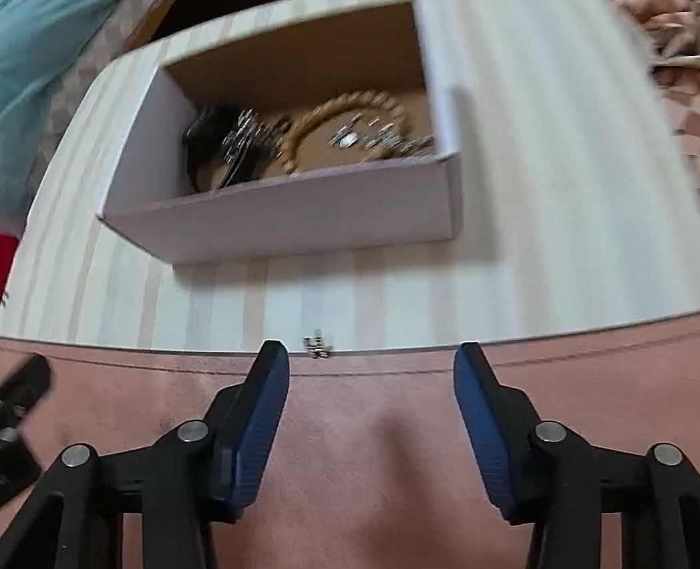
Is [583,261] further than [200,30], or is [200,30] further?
[200,30]

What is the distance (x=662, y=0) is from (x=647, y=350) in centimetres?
64.8

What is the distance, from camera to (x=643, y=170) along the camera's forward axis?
189 mm

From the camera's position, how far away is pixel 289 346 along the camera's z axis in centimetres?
21.2

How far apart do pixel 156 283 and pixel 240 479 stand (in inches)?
8.28

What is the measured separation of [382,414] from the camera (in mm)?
188

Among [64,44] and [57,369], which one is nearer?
[57,369]

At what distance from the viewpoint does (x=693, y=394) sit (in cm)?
14.5

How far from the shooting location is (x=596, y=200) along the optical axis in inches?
7.57

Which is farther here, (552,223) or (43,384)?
(552,223)

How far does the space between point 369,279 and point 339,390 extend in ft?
0.193

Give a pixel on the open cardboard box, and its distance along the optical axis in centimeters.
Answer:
[307, 207], 17.8 centimeters

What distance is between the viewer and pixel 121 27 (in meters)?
0.493

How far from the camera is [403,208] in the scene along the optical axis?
7.03 inches

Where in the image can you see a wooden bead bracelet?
[337, 110]

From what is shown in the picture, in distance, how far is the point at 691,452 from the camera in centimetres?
13.6

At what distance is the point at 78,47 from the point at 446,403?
63.7 centimetres

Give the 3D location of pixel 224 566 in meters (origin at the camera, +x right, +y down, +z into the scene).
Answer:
(-0.069, 0.155, 0.179)

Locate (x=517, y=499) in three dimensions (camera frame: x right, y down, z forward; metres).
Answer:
(0.030, 0.041, 0.064)
